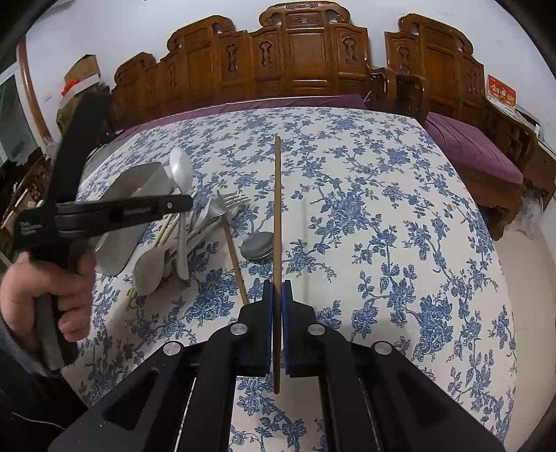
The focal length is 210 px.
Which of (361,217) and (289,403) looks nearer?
(289,403)

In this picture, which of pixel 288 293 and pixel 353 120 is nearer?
pixel 288 293

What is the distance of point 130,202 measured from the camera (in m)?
0.112

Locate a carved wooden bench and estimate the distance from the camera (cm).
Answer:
(305, 52), 87.6 cm

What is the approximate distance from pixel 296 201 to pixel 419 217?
17.5cm

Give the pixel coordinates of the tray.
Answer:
(117, 195)

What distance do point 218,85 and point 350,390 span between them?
150.8 cm

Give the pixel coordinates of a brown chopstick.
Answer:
(277, 209)

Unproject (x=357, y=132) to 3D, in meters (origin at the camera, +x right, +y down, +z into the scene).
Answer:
(0.182, -0.229, 0.417)

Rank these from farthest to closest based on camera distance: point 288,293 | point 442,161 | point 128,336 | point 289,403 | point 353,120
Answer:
point 353,120 > point 442,161 > point 128,336 > point 289,403 > point 288,293

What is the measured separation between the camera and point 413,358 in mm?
141

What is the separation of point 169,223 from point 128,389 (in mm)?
289

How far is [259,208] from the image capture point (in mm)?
291

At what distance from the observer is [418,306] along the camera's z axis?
173mm

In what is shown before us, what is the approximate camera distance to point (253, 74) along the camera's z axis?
102.2 cm

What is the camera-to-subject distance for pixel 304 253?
234 mm

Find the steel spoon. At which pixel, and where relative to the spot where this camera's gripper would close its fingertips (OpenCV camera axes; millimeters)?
(256, 245), offset (-23, -25, 100)

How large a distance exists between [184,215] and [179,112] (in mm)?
1487

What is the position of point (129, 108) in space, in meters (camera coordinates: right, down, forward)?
(-1.282, -1.103, 1.293)

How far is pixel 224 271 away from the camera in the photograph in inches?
9.12

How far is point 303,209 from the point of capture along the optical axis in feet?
0.911
